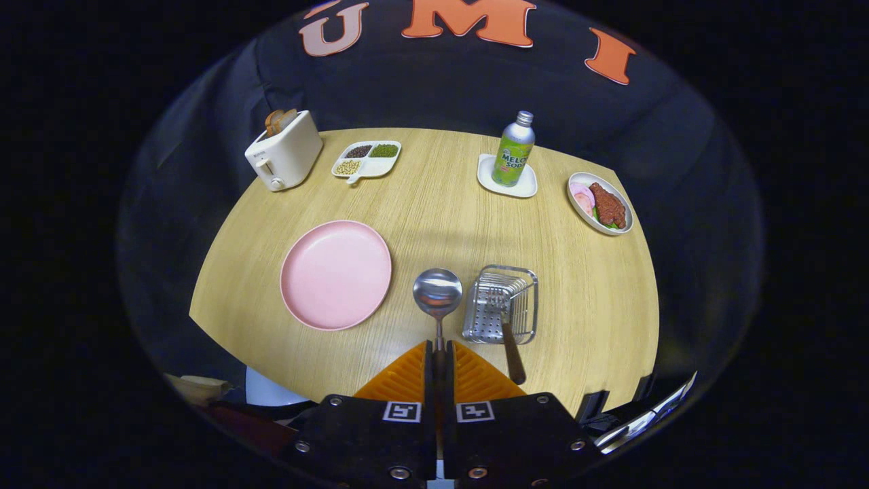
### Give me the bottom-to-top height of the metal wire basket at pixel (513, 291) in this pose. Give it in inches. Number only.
1.3

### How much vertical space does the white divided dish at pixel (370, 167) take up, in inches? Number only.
0.9

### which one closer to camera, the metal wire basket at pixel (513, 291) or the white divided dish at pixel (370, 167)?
metal wire basket

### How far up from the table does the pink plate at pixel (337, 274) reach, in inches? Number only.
0.7

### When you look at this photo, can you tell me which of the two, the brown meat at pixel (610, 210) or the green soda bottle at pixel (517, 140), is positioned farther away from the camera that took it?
brown meat

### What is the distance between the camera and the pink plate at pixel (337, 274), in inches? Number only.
13.6

